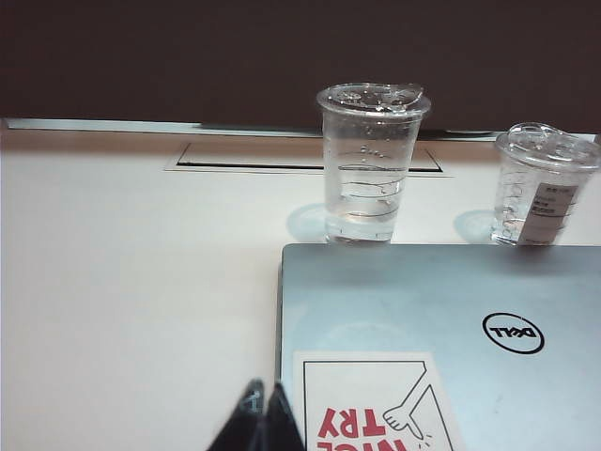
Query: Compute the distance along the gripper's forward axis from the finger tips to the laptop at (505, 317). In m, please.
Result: 0.180
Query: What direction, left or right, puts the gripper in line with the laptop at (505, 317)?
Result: right
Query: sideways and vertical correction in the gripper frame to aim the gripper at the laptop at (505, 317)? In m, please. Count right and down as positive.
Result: (0.152, 0.131)
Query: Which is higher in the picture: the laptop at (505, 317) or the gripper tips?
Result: the laptop at (505, 317)
